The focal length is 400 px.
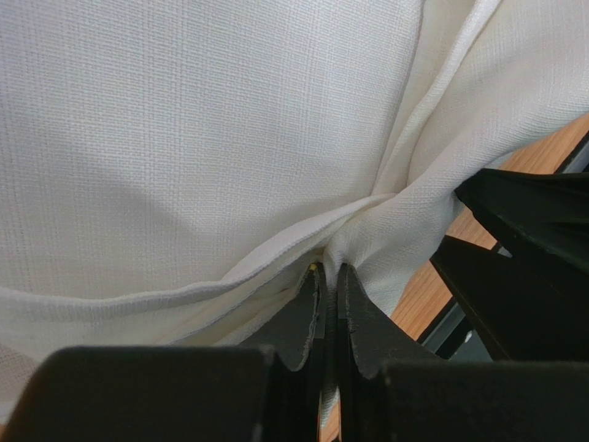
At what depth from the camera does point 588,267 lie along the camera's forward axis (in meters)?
0.097

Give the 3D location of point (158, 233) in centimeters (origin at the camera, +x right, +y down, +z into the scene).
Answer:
(-4.1, 0.4, 12.5)

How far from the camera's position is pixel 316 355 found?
7.2 centimetres

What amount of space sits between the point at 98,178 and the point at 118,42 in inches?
1.38

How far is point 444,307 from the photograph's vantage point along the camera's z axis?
21.8 cm

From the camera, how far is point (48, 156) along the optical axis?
106 mm

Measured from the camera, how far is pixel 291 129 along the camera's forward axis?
13.0 centimetres

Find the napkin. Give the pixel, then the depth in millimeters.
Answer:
(167,138), 116 millimeters

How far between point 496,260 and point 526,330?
0.033 metres

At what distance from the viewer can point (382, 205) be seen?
140 mm

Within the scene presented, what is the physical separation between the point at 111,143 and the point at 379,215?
0.085 m

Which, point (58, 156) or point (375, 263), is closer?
point (58, 156)

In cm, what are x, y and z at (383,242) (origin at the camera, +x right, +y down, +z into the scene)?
(3.2, 0.8, 14.0)

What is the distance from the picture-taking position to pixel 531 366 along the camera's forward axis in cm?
3.1

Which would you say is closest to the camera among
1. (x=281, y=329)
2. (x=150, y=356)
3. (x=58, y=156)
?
(x=150, y=356)

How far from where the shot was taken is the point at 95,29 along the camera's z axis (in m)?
0.100

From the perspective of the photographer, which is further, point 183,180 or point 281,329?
point 183,180

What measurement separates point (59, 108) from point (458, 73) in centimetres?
12.8
